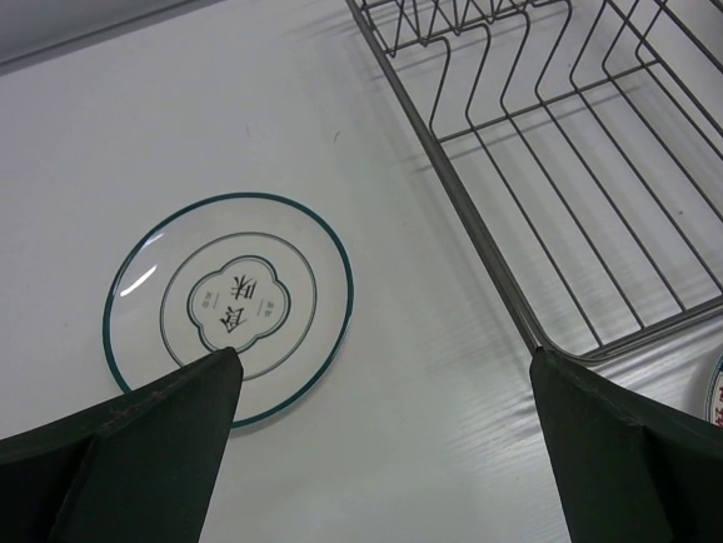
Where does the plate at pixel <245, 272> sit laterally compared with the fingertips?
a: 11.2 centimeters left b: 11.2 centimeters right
a
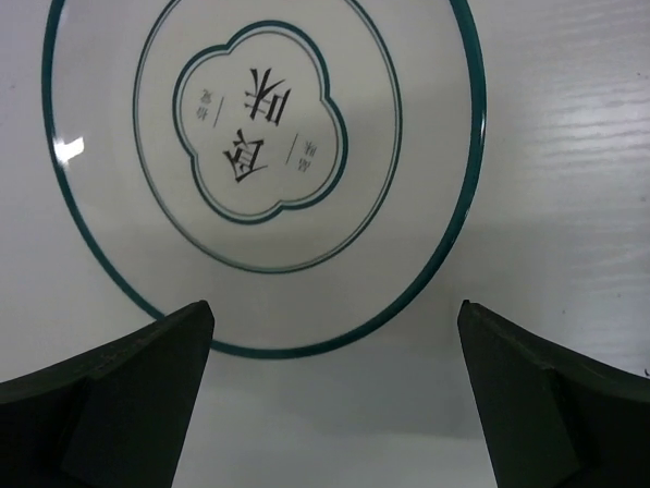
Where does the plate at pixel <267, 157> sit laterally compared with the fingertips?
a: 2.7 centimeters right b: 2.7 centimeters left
b
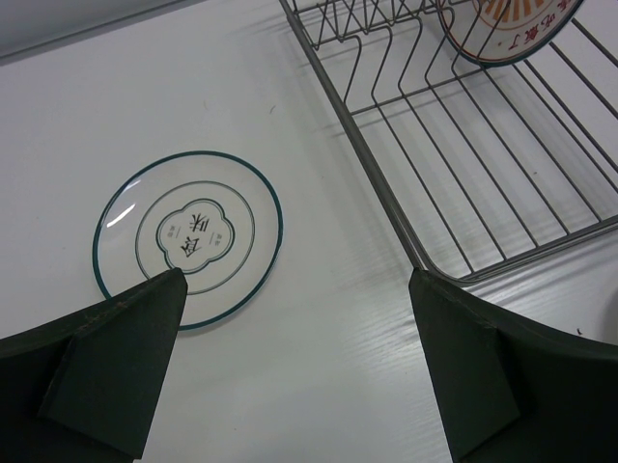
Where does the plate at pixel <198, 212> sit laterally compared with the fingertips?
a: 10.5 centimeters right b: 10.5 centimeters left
b
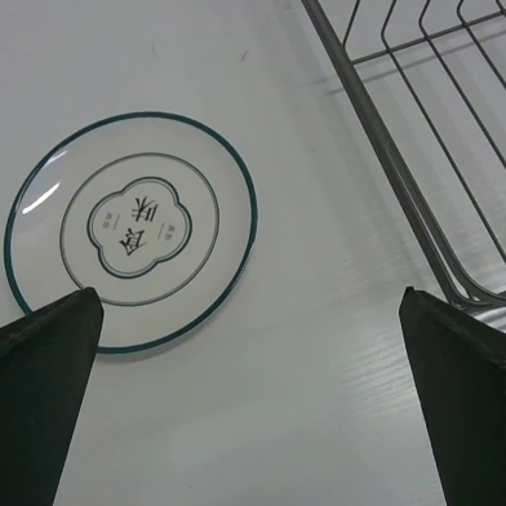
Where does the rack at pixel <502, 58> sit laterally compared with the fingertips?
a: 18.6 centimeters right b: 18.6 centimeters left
a
